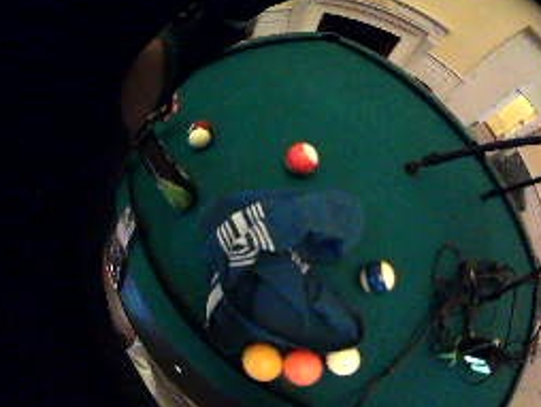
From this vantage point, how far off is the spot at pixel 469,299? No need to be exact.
About 16 cm from the camera.

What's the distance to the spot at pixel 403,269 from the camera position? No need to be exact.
That's 24 cm.

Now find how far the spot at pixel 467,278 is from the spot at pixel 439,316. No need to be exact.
roughly 14 cm

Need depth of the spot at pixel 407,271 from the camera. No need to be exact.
The camera is 24 cm from the spot at pixel 407,271.

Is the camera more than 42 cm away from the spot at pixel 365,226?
No.

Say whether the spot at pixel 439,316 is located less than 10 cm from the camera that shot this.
No.

